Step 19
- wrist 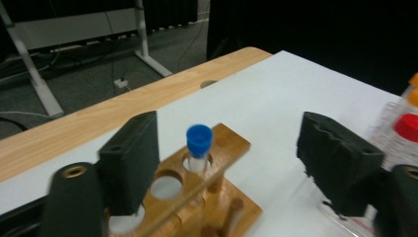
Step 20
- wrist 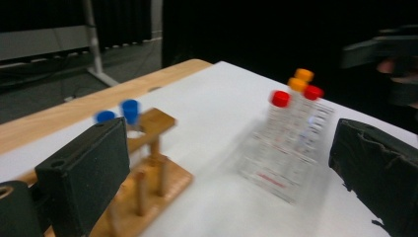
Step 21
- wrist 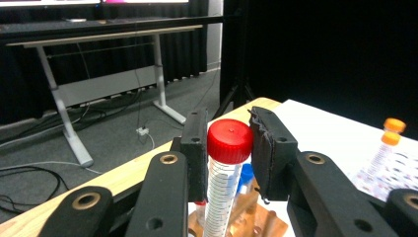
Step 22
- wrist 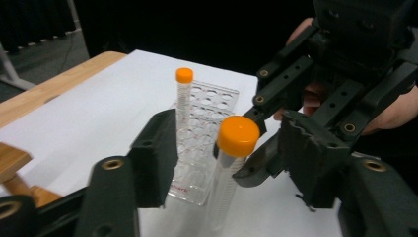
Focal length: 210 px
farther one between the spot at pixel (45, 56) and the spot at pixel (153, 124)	The spot at pixel (45, 56)
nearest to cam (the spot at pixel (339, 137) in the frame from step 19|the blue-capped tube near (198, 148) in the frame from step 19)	The spot at pixel (339, 137) in the frame from step 19
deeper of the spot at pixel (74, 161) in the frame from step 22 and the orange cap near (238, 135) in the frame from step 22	The spot at pixel (74, 161) in the frame from step 22
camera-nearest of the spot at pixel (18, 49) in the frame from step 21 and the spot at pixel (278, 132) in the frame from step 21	The spot at pixel (278, 132) in the frame from step 21
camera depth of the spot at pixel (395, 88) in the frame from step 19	31 in
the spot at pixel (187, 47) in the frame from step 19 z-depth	80 in
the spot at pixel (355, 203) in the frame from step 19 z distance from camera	3 in
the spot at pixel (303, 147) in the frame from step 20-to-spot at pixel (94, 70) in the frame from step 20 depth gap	57 in
